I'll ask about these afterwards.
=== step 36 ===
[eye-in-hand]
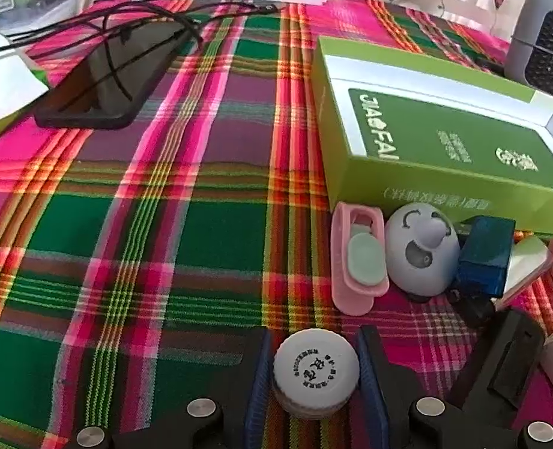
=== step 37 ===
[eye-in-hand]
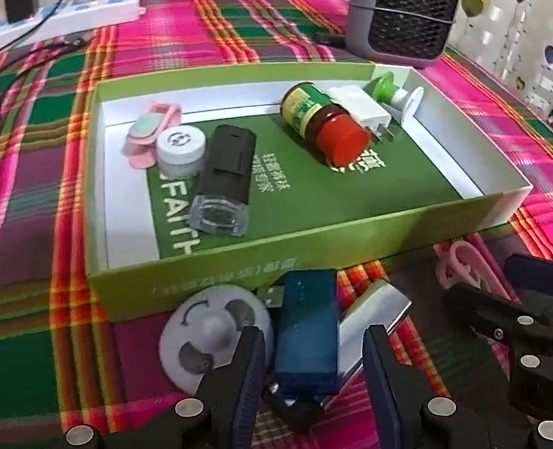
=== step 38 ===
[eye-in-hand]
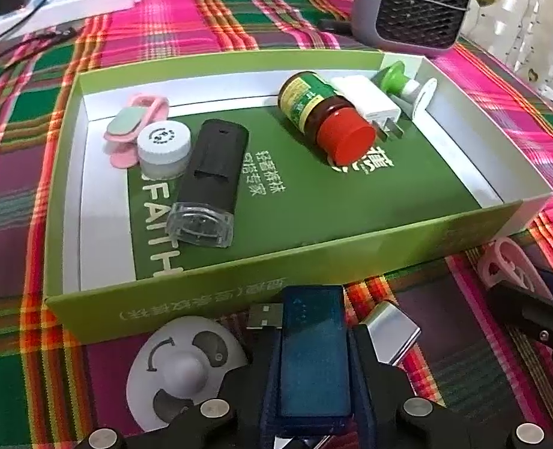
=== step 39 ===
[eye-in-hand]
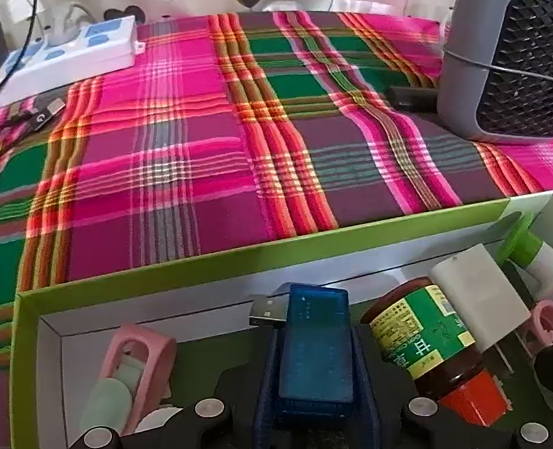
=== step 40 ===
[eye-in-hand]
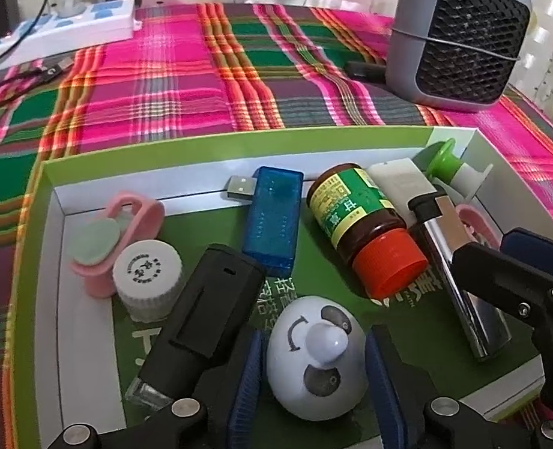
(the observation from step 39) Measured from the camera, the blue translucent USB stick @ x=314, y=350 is 107 mm away.
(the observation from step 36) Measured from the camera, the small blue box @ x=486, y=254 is 136 mm away.
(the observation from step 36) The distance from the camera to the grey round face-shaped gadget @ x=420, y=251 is 143 mm.
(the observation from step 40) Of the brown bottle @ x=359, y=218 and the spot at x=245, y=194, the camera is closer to the brown bottle @ x=359, y=218.
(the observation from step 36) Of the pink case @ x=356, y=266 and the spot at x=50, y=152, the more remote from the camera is the spot at x=50, y=152.
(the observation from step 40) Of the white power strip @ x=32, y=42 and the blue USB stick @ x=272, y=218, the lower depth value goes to the blue USB stick.
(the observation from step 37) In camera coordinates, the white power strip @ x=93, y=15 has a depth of 339 mm.
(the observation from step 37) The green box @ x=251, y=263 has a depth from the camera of 141 mm.
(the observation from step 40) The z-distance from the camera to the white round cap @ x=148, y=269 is 129 mm.
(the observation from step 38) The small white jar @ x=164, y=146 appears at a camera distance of 166 mm.
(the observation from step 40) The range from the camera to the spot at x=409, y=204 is 156 mm.
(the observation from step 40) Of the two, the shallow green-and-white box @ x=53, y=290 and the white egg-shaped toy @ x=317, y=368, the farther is the shallow green-and-white box.
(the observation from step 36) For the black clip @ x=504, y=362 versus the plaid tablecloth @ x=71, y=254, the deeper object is the plaid tablecloth.
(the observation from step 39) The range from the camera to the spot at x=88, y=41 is 257 mm.
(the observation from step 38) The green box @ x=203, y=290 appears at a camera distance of 117 mm.
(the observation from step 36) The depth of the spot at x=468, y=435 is 58 mm.
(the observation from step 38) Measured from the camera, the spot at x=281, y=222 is 169 mm away.
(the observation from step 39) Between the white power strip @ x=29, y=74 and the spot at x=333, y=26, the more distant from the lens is the spot at x=333, y=26.
